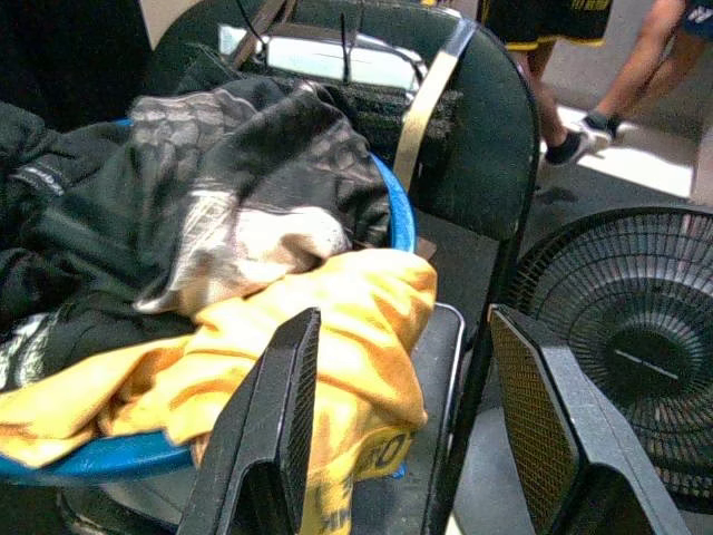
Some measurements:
**Question:** Please give distance of the chair seat located at (439, 344) from the yellow garment located at (334, 323).
**Answer:** From the chair seat located at (439, 344) to the yellow garment located at (334, 323) it is 43.3 cm.

**Question:** Camera distance of the chair seat located at (439, 344)?
**Answer:** The distance between the lens and the chair seat located at (439, 344) is 60.1 cm.

**Question:** Which one is more distant from the lens: the yellow garment located at (334, 323) or the point at (447, 378)?
**Answer:** Looking at the yellow garment located at (334, 323) and the point at (447, 378), the one further back is the point at (447, 378).

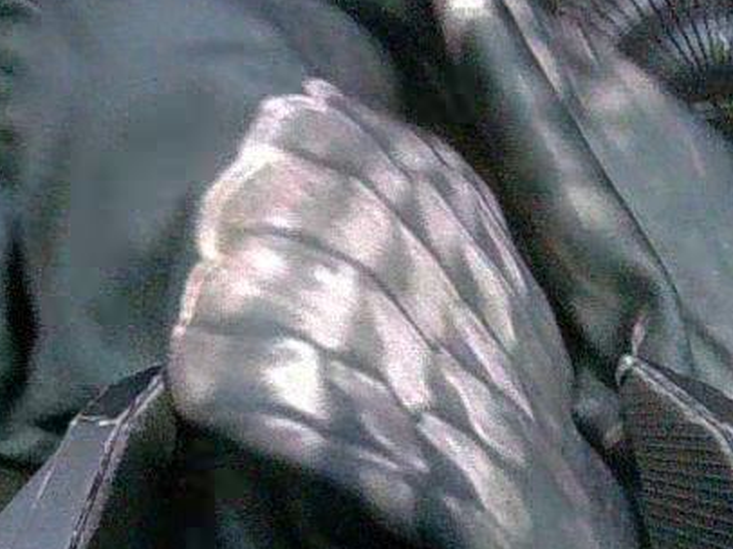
**Question:** Please give distance of the dark scale-patterned garment located at (392, 315) from the point at (242, 56).
**Answer:** From the dark scale-patterned garment located at (392, 315) to the point at (242, 56) it is 5.4 cm.

**Question:** Camera distance of the dark scale-patterned garment located at (392, 315)?
**Answer:** The distance between the lens and the dark scale-patterned garment located at (392, 315) is 8.9 cm.

**Question:** Which one is more distant from the lens: the point at (407, 354) or the point at (354, 76)?
**Answer:** Looking at the point at (407, 354) and the point at (354, 76), the one further back is the point at (354, 76).

